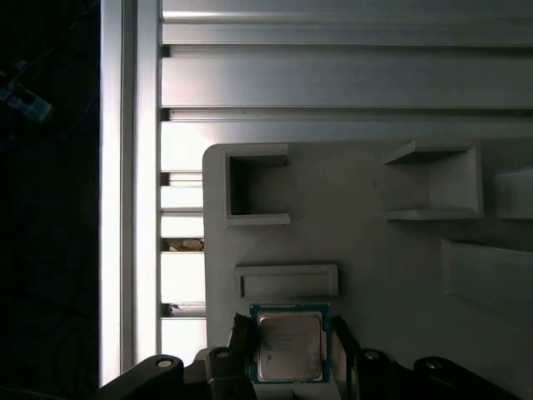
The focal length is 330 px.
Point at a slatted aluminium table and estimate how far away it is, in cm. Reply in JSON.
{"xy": [334, 75], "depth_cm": 20.2}
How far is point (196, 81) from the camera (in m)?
0.201
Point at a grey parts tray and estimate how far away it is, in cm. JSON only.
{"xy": [376, 257], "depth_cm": 19.3}
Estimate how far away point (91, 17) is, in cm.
102.8
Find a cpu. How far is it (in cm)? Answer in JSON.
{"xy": [289, 348], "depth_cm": 14.2}
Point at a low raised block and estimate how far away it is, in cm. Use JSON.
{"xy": [287, 282], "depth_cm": 18.3}
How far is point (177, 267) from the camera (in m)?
0.199
